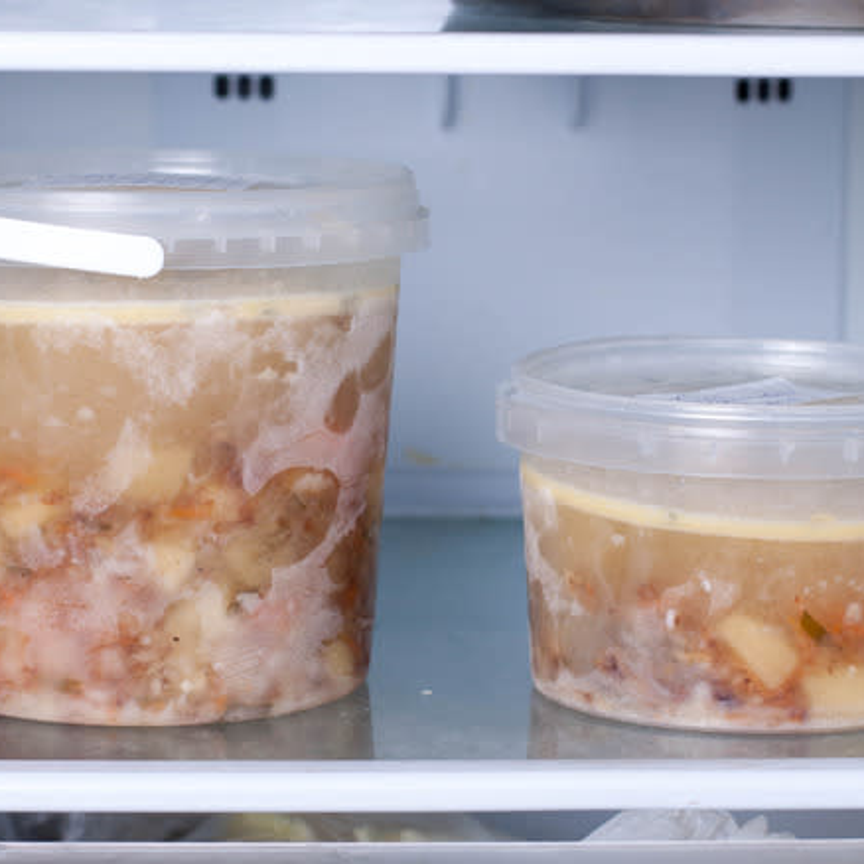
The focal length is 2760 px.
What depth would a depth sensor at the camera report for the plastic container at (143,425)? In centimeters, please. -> 69.0
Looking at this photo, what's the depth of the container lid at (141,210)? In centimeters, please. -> 68.6
